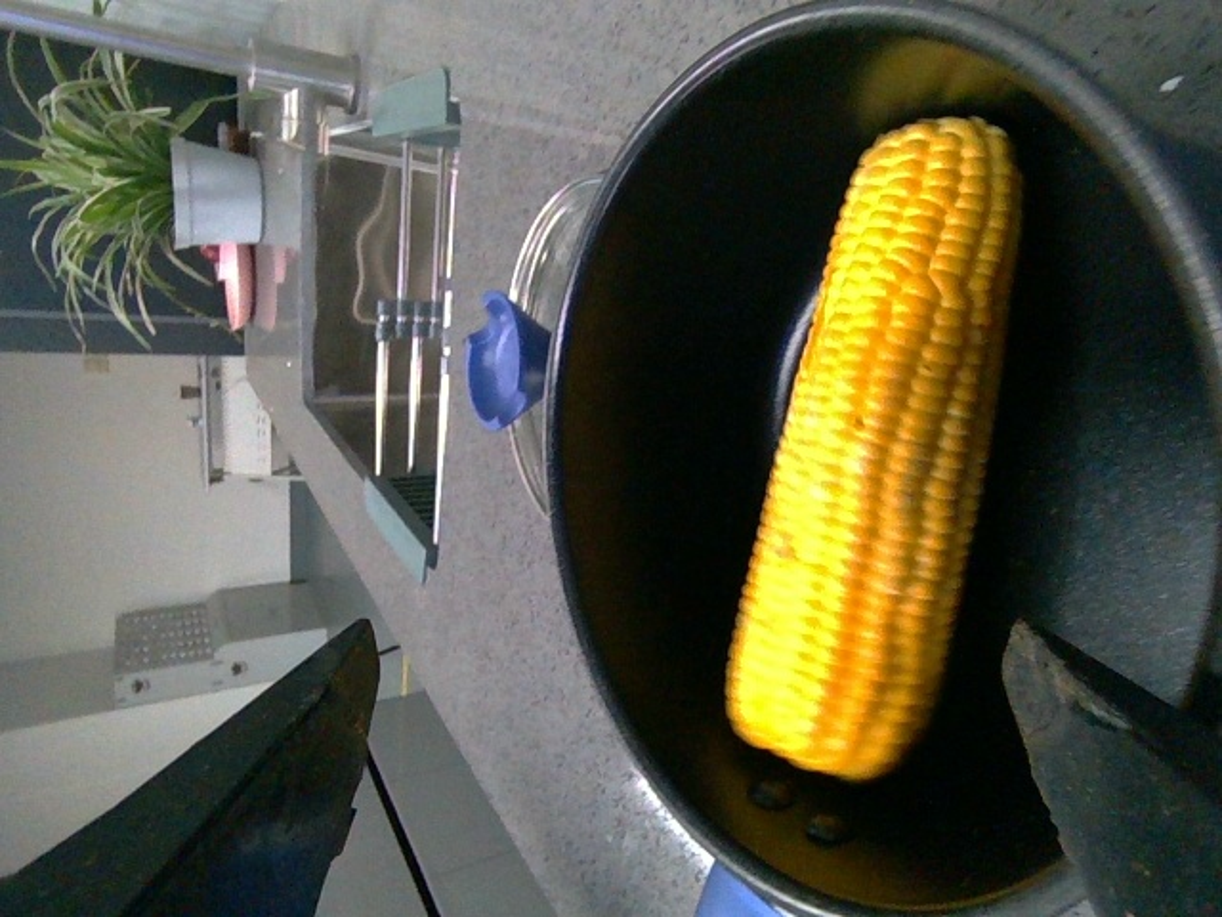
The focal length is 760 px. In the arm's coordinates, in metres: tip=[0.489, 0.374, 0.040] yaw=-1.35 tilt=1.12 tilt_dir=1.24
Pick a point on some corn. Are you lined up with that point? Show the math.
Corn: at (854, 577)
Spot straight below the gripper: (1152, 570)
Offset right in the image ≈ -0.041 m
Offset up in the image ≈ -0.005 m
Image right, in the arm's axes = (cos(yaw), sin(yaw)) = (cos(-1.35), sin(-1.35)) = (0.219, -0.976)
Image up, in the arm's axes = (-sin(yaw), cos(yaw)) = (0.976, 0.219)
Move = offset right * image right + offset up * image up = -0.041 * (0.219, -0.976) + (-0.005) * (0.976, 0.219) = (-0.014, 0.039) m
Goal = tip + move = (0.489, 0.374) + (-0.014, 0.039) = (0.475, 0.413) m
Length of the move = sqrt((-0.014)^2 + 0.039^2) = 0.041 m
Lined up (within 0.02 m)? 0.041 >= 0.02, so no
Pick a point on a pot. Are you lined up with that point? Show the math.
Pot: at (707, 234)
Spot straight below the gripper: (1152, 570)
Offset right in the image ≈ -0.095 m
Offset up in the image ≈ 0.086 m
Image right, in the arm's axes = (cos(yaw), sin(yaw)) = (cos(-1.35), sin(-1.35)) = (0.219, -0.976)
Image up, in the arm's axes = (-sin(yaw), cos(yaw)) = (0.976, 0.219)
Move = offset right * image right + offset up * image up = -0.095 * (0.219, -0.976) + 0.086 * (0.976, 0.219) = (0.063, 0.112) m
Goal = tip + move = (0.489, 0.374) + (0.063, 0.112) = (0.552, 0.486) m
Length of the move = sqrt(0.063^2 + 0.112^2) = 0.129 m
Lined up (within 0.02 m)? 0.129 >= 0.02, so no
